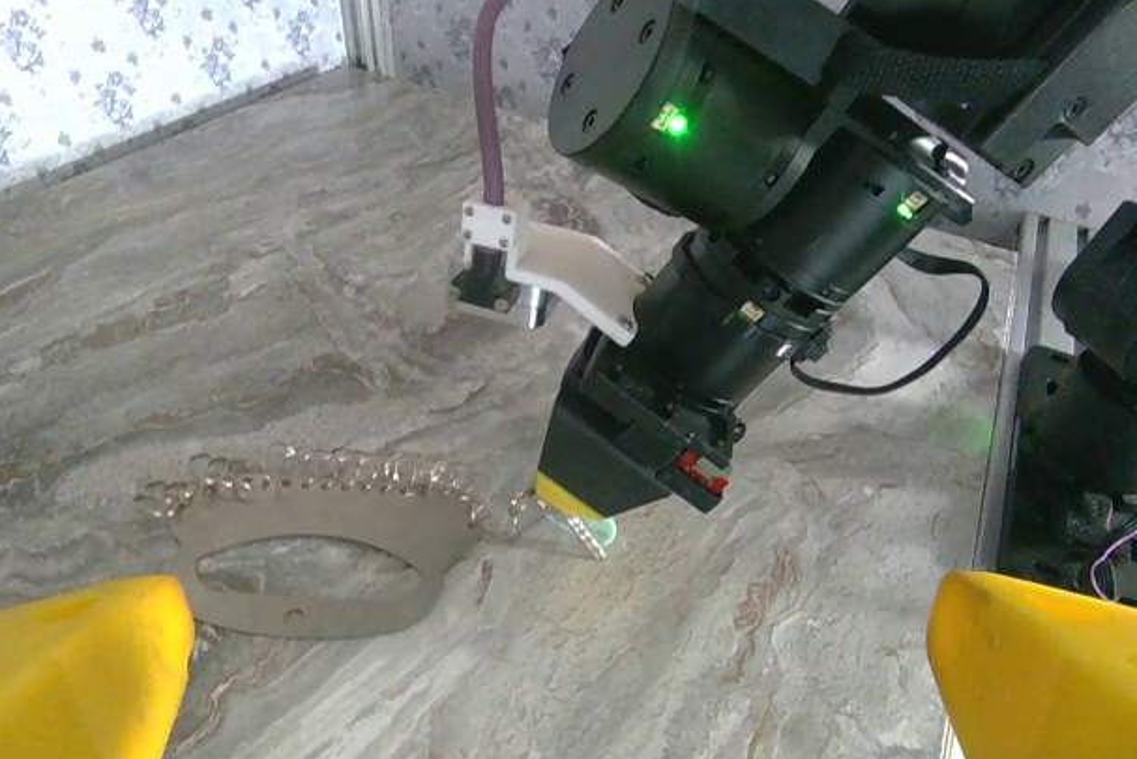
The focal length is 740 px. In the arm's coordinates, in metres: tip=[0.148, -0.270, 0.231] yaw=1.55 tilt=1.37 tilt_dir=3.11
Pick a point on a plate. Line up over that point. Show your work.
Plate: pixel (313, 563)
Going straight down, the gripper lands: below the image
Offset right in the image ≈ -0.103 m
Offset up in the image ≈ 0.156 m
Image right, in the arm's axes = (cos(yaw), sin(yaw)) = (cos(1.55), sin(1.55)) = (0.021, 1.000)
Image up, in the arm's axes = (-sin(yaw), cos(yaw)) = (-1.000, 0.021)
Move = offset right * image right + offset up * image up = -0.103 * (0.021, 1.000) + 0.156 * (-1.000, 0.021) = (-0.158, -0.100) m
Goal = tip + move = (0.148, -0.270) + (-0.158, -0.100) = (-0.010, -0.370) m
Length of the move = sqrt((-0.158)^2 + (-0.100)^2) = 0.187 m
Lined up to begin with (within 0.02 m)? 0.187 >= 0.02, so no
